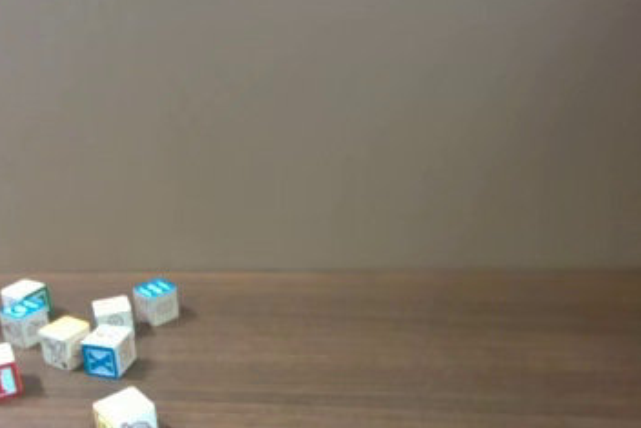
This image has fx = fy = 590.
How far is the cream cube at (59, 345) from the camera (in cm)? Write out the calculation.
Physical size ≈ 3.9 cm
Opposite edges: (55, 365), (67, 317)
Size in pixels = sqrt((67 - 55)^2 + (365 - 317)^2) = 49 px
Depth = focal length * physical size / size in pixels = 590 * 3.9 / 49 = 47.0 cm
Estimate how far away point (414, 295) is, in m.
0.57
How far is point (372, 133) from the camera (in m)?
0.58
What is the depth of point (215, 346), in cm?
50.0
